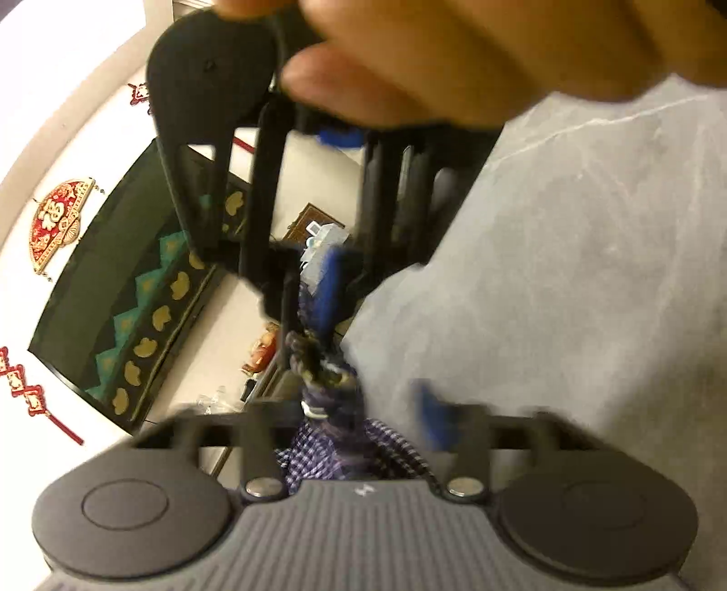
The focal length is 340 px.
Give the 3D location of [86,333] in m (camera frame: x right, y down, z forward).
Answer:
(-1.371, 0.139, 1.234)

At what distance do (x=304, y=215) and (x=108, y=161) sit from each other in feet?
4.098

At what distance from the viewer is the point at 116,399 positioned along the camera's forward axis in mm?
1274

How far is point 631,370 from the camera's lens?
128 millimetres

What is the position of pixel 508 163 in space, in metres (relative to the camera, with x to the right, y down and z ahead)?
(0.183, -0.181, 0.377)

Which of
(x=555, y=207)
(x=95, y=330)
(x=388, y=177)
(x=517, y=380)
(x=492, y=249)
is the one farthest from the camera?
(x=95, y=330)

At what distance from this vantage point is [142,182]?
1.371m

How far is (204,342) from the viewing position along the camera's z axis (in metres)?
1.537

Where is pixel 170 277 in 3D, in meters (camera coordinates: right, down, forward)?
(-0.925, -0.135, 1.410)

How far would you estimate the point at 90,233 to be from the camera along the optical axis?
1263 millimetres

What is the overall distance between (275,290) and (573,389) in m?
0.163

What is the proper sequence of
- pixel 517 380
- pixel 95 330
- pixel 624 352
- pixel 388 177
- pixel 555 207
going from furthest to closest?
pixel 95 330 > pixel 555 207 > pixel 517 380 > pixel 624 352 > pixel 388 177

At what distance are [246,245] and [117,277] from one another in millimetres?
1664

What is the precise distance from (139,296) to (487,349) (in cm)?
161.0

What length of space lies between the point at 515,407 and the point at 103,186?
2.090 metres

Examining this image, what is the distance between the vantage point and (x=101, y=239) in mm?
1285

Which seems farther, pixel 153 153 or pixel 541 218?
pixel 153 153

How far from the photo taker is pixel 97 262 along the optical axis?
1.276 m

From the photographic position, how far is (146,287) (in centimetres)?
136.7

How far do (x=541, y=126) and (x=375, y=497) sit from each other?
451 millimetres

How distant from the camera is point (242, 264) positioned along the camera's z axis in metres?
0.126

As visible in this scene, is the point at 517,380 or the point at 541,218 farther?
the point at 541,218
